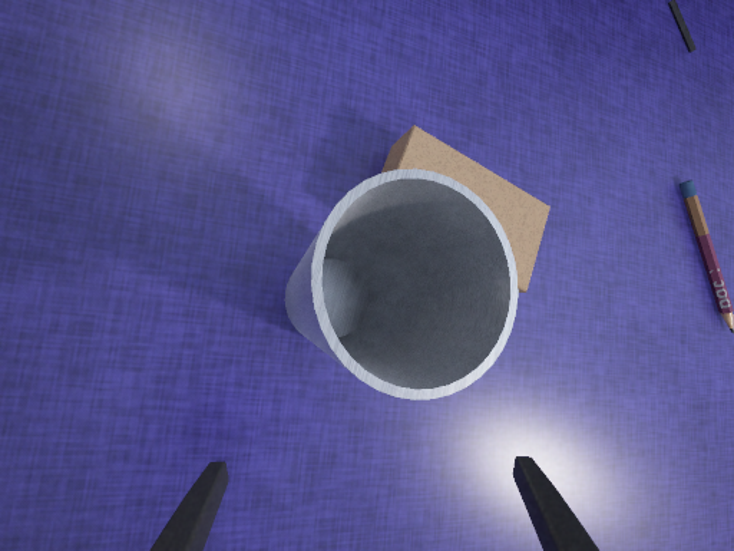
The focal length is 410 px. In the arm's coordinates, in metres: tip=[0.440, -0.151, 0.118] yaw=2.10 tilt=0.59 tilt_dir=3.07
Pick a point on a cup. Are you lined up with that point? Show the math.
Cup: pixel (407, 284)
Spot straight below the gripper: (301, 403)
Offset right in the picture: about 0.041 m
Offset up in the picture: about 0.060 m
Picture right, in the arm's axes = (cos(yaw), sin(yaw)) = (cos(2.10), sin(2.10)) = (-0.505, 0.863)
Picture up, in the arm's axes = (-sin(yaw), cos(yaw)) = (-0.863, -0.505)
Move = offset right * picture right + offset up * picture up = 0.041 * (-0.505, 0.863) + 0.060 * (-0.863, -0.505) = (-0.072, 0.005) m
Target = tip + move = (0.440, -0.151) + (-0.072, 0.005) = (0.368, -0.146) m
Length of the move = sqrt((-0.072)^2 + 0.005^2) = 0.072 m
Lined up (within 0.02 m)? 0.072 >= 0.02, so no
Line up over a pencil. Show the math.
Pencil: pixel (707, 251)
Spot straight below the gripper: (301, 403)
Offset right in the picture: about 0.331 m
Offset up in the picture: about 0.091 m
Picture right, in the arm's axes = (cos(yaw), sin(yaw)) = (cos(2.10), sin(2.10)) = (-0.505, 0.863)
Picture up, in the arm's axes = (-sin(yaw), cos(yaw)) = (-0.863, -0.505)
Move = offset right * picture right + offset up * picture up = 0.331 * (-0.505, 0.863) + 0.091 * (-0.863, -0.505) = (-0.246, 0.240) m
Target = tip + move = (0.440, -0.151) + (-0.246, 0.240) = (0.194, 0.089) m
Length of the move = sqrt((-0.246)^2 + 0.240^2) = 0.344 m
Lined up already (within 0.02 m)? 0.344 >= 0.02, so no
